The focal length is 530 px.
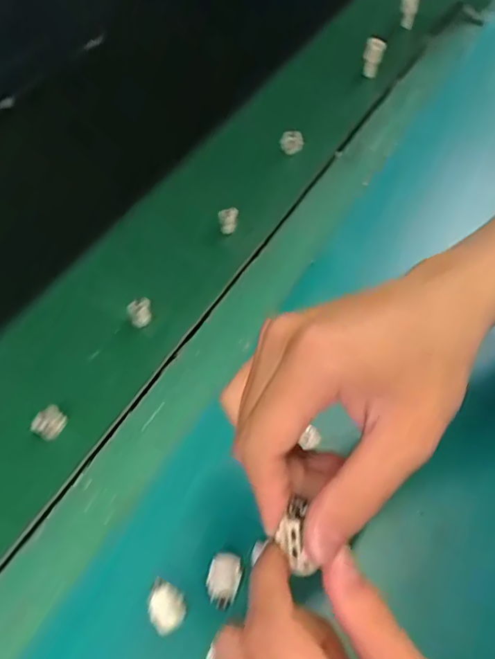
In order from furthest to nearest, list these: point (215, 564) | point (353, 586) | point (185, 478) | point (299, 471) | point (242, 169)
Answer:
point (242, 169)
point (185, 478)
point (215, 564)
point (299, 471)
point (353, 586)

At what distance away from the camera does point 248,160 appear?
0.939m

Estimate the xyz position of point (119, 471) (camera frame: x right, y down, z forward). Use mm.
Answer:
(-91, 101, 375)

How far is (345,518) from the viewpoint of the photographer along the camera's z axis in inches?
7.80

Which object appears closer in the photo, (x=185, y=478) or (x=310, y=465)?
(x=310, y=465)

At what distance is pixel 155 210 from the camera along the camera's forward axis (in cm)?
106.3

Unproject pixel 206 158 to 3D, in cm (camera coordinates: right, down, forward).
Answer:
(-7.5, -31.6, 97.2)

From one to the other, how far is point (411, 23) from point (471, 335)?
2.408 feet

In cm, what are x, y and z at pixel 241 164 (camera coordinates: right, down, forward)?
(-1.1, -29.9, 95.0)

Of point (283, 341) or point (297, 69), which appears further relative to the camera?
point (297, 69)

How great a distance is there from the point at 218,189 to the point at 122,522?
0.749 meters

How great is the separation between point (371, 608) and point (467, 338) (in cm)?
11.9

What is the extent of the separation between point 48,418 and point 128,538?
0.354 feet

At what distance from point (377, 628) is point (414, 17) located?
0.865 meters

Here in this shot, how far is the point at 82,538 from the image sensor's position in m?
0.361

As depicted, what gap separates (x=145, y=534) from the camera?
36.9cm

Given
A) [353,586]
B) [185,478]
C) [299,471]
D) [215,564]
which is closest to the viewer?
[353,586]

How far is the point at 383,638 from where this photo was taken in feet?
0.643

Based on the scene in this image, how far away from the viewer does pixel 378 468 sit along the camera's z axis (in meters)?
0.203

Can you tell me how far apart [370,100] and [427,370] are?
1.967 feet

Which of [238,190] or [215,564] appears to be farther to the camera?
[238,190]

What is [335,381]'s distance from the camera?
0.635 ft

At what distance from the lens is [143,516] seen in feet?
1.217
